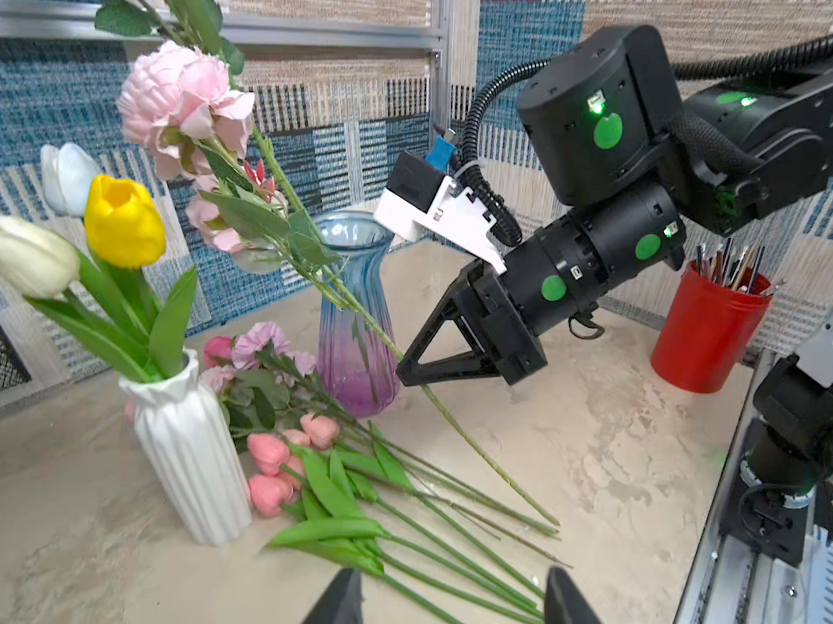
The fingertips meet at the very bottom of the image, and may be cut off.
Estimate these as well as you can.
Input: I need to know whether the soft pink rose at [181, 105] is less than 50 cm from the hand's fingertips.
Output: yes
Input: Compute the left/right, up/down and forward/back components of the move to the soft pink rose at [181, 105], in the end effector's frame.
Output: left 15.2 cm, up 10.0 cm, forward 20.2 cm
